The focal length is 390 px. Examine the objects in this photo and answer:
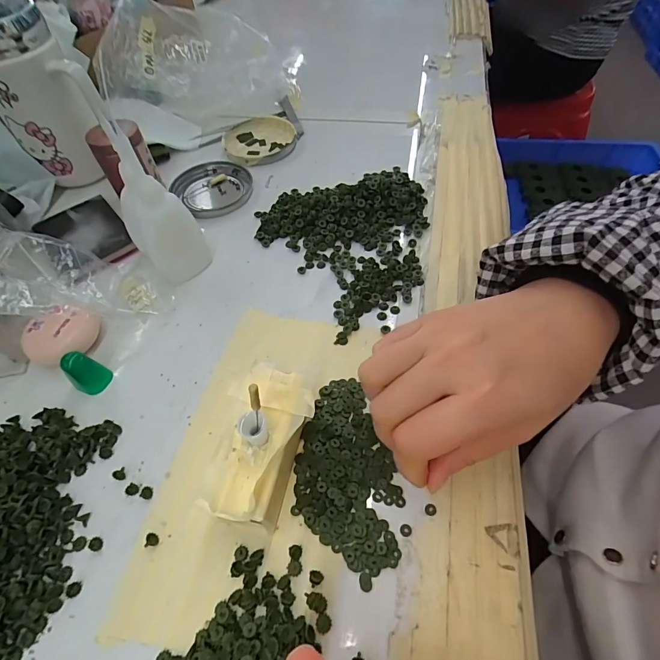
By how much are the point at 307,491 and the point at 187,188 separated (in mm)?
318

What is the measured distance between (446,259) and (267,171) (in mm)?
214

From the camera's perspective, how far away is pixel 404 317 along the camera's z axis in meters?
0.284

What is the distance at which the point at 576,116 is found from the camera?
3.697 feet

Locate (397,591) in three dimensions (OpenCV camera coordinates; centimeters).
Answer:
(3.3, 12.7, 18.9)

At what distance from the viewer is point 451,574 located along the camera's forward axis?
19.2 cm

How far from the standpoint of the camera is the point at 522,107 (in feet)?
3.484

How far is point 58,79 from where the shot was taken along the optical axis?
330 millimetres

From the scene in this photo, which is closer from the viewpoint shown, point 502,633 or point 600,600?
point 502,633

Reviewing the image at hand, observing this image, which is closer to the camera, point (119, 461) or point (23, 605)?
point (23, 605)

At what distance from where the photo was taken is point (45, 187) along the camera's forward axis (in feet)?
1.241

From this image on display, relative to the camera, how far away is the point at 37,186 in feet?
1.218

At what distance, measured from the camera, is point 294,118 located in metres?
0.458

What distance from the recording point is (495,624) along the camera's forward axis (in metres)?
0.179

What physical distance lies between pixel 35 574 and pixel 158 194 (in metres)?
0.234

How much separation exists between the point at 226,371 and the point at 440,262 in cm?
18.3

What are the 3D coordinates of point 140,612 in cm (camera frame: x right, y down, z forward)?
(-9.2, 13.8, 19.0)

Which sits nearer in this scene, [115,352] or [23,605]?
[23,605]

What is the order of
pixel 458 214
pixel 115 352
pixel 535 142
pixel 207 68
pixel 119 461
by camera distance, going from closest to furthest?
pixel 119 461, pixel 115 352, pixel 458 214, pixel 207 68, pixel 535 142

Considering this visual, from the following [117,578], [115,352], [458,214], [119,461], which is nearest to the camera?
[117,578]

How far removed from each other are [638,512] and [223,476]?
0.855ft

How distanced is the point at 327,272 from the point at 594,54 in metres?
1.155

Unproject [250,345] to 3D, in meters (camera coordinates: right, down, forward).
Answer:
(-0.057, 0.011, 0.279)
